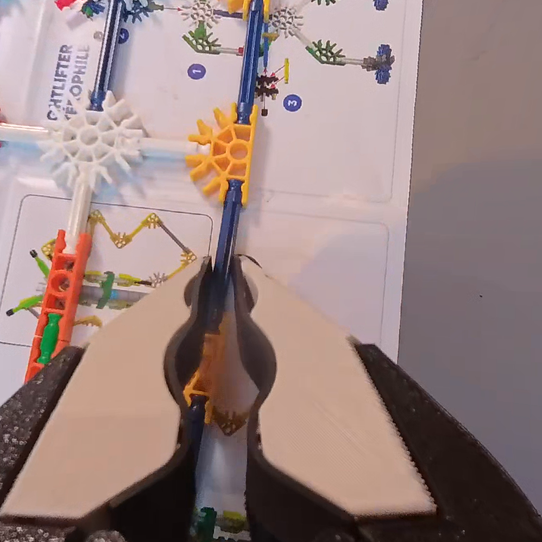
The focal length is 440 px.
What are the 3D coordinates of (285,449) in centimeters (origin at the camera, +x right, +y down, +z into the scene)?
(0.2, 3.0, 7.1)

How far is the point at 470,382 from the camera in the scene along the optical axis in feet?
0.496

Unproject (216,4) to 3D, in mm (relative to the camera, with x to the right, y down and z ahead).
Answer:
(-23, -102, 179)

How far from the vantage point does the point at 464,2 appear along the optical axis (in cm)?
18.6

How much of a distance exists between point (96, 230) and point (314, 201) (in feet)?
0.260

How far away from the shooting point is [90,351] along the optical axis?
0.293 ft

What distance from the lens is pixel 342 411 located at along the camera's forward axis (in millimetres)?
80

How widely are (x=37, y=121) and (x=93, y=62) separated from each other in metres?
0.031

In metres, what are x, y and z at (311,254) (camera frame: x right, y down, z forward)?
(0.013, -0.004, 0.158)

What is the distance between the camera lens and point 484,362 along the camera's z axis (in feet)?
0.503

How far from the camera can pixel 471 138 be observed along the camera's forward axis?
17.3 centimetres

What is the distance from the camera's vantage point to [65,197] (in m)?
0.156

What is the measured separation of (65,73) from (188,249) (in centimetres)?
8.4

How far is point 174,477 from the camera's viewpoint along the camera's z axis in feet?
0.214

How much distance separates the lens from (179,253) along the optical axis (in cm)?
15.4
